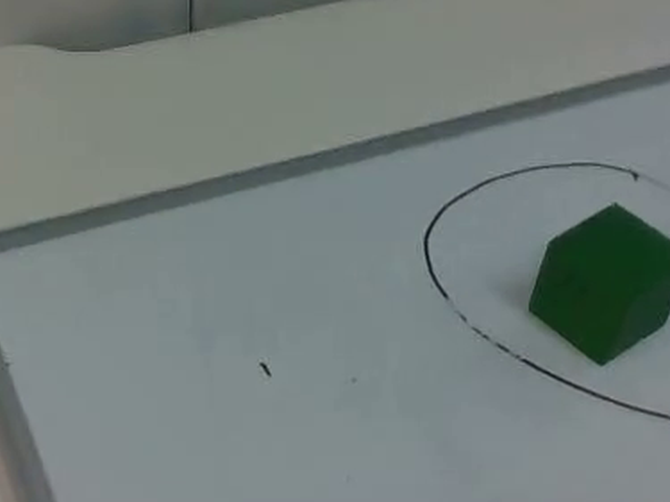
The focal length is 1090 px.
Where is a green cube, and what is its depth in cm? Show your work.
Pixel: (608, 281)
Edge pixels: (549, 244), (665, 322)
Span in pixels = √((665 - 549)² + (322 - 244)²) = 140 px
Actual span ≈ 7.3 cm
Distance from the camera = focal length · actual span / span in pixels = 1090 · 7.3 / 140 = 56.8 cm
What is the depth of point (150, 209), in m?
0.639
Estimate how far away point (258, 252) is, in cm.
61.2
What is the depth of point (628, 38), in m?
0.788
